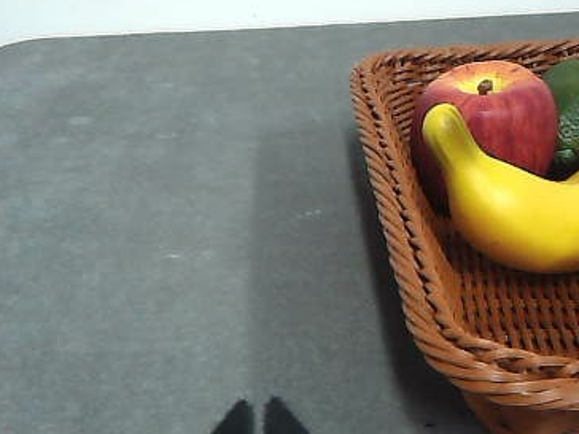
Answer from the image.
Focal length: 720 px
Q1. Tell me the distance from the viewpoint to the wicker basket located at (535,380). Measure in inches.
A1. 8.1 in

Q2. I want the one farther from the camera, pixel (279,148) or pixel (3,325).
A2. pixel (279,148)

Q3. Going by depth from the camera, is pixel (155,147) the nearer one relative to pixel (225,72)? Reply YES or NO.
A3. YES

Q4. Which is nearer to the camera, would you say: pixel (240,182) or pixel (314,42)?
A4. pixel (240,182)

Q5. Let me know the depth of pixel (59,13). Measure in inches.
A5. 27.3 in

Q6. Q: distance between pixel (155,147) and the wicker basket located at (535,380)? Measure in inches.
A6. 13.3 in

